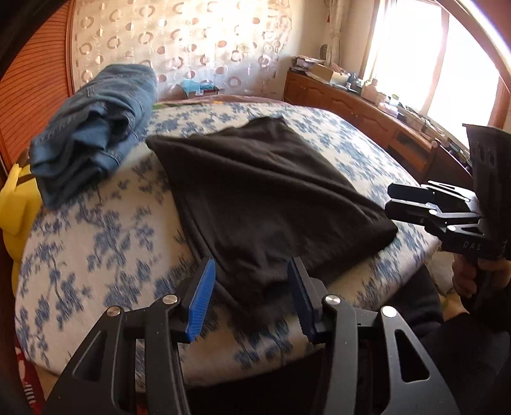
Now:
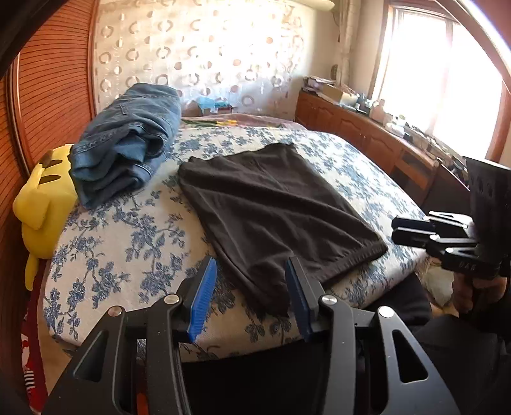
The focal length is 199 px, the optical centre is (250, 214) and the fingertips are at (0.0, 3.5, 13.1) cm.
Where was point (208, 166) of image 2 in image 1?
[184, 144]
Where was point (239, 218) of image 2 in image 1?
[222, 207]
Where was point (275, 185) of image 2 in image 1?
[263, 163]
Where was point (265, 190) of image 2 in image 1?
[252, 169]
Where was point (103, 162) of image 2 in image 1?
[63, 153]
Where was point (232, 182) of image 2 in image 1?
[212, 161]
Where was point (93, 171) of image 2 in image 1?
[54, 165]
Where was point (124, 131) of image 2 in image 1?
[84, 114]
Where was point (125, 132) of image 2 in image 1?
[85, 115]
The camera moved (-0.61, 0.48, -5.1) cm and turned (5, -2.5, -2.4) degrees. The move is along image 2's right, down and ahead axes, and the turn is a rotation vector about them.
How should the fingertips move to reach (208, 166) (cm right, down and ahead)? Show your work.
In image 1: (184, 144)
Lens distortion: too large to triangulate
Depth ≈ 30.3 cm
Right of the camera ≈ -6.6 cm
Down from the camera ≈ -7.7 cm
From the fingertips = (right, down, depth) - fingertips = (-6.6, -7.7, 30.3) - (0.0, 3.5, 13.1) = (-6.6, -11.2, 17.2) cm
If I closed now, would that point be between the fingertips? no
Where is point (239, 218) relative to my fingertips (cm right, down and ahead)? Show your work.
In image 1: (222, 207)
Lens distortion: small
Without the rotation = (222, 207) rotated by (-5, 2.5, 2.4) degrees = (231, 223)
Disparity in x = 231 - 239 = -8 px, too small to triangulate
Depth ≈ 23.8 cm
Right of the camera = (x - centre x) · depth / focal length = (239 - 250) · 23.8 / 199 = -1.3 cm
Down from the camera = (y - centre y) · depth / focal length = (218 - 214) · 23.8 / 199 = 0.5 cm
From the fingertips = (right, down, depth) - fingertips = (-1.3, 0.5, 23.8) - (0.0, 3.5, 13.1) = (-1.3, -3.0, 10.7) cm
If I closed now, would that point be between the fingertips? no
